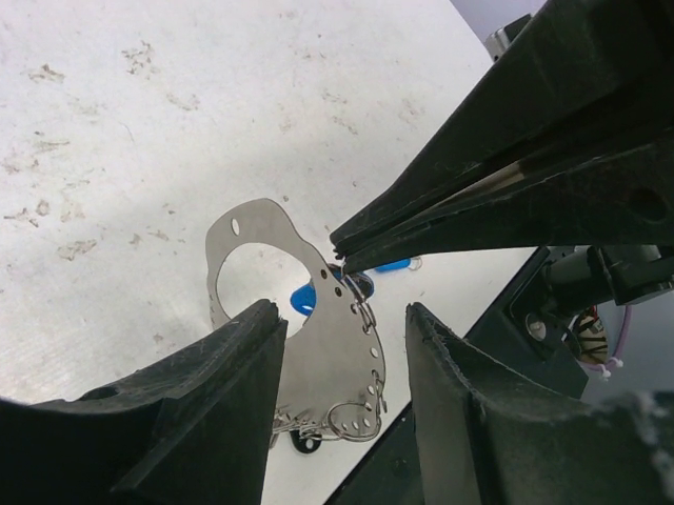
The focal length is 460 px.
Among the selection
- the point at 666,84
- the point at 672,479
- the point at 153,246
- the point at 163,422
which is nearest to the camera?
the point at 672,479

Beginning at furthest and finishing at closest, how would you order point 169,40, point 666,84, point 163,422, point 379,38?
point 379,38
point 169,40
point 666,84
point 163,422

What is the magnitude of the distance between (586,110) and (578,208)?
2.2 centimetres

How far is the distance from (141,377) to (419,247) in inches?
3.64

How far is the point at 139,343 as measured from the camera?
285 mm

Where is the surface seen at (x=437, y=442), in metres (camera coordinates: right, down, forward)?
(0.019, 0.035, 0.083)

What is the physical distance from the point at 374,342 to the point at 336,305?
21 millimetres

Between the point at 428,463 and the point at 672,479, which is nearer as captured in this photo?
the point at 672,479

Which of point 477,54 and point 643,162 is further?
point 477,54

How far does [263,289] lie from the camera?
1.119 feet

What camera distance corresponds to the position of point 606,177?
0.311ft

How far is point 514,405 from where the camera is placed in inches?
2.60

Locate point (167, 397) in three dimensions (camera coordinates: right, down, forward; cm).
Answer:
(-2.6, 2.2, 7.1)

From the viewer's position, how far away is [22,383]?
248 mm

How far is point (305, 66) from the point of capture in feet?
1.522

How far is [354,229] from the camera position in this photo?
16.4cm

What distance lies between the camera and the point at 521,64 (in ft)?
0.326

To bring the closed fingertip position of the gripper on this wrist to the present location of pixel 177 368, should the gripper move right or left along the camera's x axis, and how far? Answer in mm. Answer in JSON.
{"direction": "left", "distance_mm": 32}

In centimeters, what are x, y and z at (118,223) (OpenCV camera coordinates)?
(-14.5, -1.9, 30.8)

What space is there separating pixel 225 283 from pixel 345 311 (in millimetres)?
169

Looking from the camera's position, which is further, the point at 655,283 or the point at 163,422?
the point at 655,283

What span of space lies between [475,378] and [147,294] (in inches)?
10.30

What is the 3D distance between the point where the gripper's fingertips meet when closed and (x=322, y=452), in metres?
0.204

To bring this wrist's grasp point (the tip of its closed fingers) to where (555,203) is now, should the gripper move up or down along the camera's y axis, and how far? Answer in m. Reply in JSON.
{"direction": "up", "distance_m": 0.031}

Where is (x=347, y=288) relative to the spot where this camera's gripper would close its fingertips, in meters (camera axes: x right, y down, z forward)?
(0.003, -0.005, 0.027)

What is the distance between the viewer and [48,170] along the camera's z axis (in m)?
0.300

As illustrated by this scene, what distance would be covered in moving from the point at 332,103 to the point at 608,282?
32.8 cm
